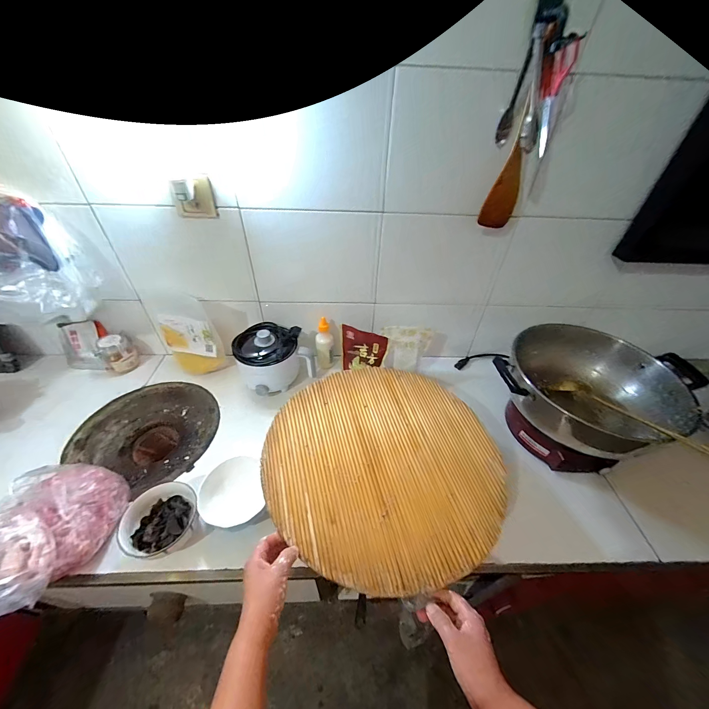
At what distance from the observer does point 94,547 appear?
0.536 meters

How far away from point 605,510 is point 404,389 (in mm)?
479

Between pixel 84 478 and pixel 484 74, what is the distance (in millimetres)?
1090

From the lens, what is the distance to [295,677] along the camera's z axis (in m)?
0.971

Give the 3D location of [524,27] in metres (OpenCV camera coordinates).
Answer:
(0.273, -0.526, 0.484)

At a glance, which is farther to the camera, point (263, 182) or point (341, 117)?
point (263, 182)

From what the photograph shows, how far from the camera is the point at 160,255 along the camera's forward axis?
774mm

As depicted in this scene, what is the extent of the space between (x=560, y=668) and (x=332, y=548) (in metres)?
1.156

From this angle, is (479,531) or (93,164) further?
(93,164)

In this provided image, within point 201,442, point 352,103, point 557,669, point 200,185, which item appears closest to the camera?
point 352,103

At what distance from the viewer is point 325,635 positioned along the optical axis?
3.394 feet

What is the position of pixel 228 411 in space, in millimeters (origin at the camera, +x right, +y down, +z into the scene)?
(-340, 155, 811)

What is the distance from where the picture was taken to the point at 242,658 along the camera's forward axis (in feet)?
1.071

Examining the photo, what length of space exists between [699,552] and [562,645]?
572 millimetres

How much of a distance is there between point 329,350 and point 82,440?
0.664 meters

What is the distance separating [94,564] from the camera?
560 mm

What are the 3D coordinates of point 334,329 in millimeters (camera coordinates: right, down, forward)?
(-60, -77, 912)

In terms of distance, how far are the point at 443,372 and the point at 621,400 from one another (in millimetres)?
440

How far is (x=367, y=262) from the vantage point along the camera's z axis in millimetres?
802

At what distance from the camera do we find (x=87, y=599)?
968 millimetres

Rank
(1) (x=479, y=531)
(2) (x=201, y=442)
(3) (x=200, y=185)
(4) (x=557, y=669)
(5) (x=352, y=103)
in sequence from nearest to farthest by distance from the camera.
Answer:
(1) (x=479, y=531) → (5) (x=352, y=103) → (3) (x=200, y=185) → (2) (x=201, y=442) → (4) (x=557, y=669)

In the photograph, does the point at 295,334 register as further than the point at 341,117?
Yes

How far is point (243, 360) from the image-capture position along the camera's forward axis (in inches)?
30.78
